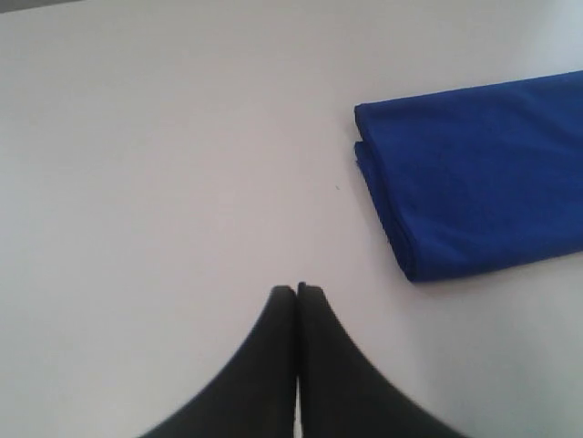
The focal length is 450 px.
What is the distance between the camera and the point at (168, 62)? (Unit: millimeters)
539 millimeters
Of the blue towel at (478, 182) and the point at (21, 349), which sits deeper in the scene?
the blue towel at (478, 182)
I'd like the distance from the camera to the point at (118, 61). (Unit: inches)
21.4 inches
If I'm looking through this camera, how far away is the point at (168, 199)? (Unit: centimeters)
42.4 centimeters
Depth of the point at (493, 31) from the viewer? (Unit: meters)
0.550 meters
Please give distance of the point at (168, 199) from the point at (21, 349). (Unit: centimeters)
16.5 centimeters
